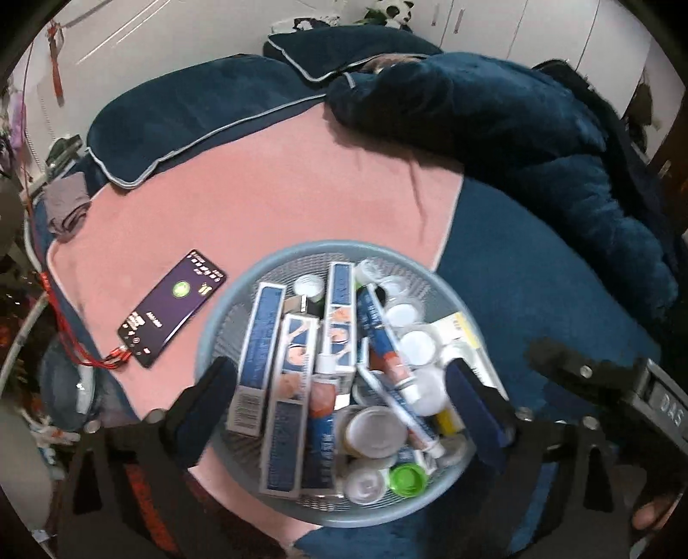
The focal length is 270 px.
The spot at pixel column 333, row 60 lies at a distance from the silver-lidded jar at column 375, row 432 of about 86.1 centimeters.
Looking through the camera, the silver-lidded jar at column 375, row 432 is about 16.2 centimeters away.
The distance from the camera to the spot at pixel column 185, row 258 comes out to 30.1 centimeters.
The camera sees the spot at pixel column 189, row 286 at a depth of 28.5 centimeters.
